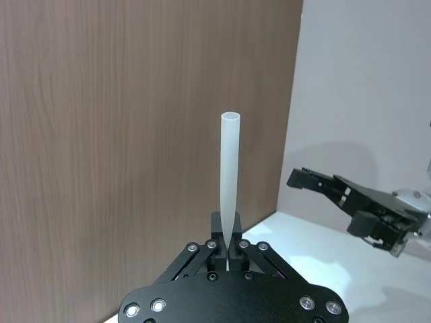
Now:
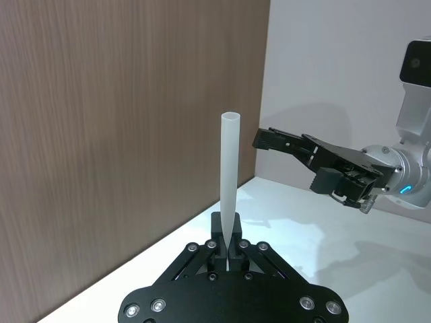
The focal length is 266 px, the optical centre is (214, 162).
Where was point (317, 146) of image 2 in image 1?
[349, 187]
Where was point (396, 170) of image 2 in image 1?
[429, 216]
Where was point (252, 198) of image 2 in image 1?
[273, 232]
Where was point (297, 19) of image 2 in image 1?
[323, 63]
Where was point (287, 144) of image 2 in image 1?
[320, 184]
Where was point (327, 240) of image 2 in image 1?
[353, 283]
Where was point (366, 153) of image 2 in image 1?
[397, 196]
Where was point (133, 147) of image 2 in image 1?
[167, 179]
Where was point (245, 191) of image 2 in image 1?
[266, 225]
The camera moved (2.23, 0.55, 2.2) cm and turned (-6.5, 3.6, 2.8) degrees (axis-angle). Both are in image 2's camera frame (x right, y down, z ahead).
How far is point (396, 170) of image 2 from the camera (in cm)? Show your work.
Same point in image 1: (429, 216)
Lens distortion: small
Without the rotation = (429, 216) rotated by (6.5, -3.6, -2.8) degrees = (402, 174)
Shift in x = 402 - 396 = 6 px, too small to triangulate
Estimated depth ≈ 29.3 cm
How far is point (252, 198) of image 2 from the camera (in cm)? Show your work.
Same point in image 1: (273, 232)
Lens distortion: small
Without the rotation = (273, 232) rotated by (6.5, -3.6, -2.8) degrees = (257, 197)
Shift in x = 257 - 252 = 5 px, too small to triangulate
Estimated depth ≈ 73.9 cm
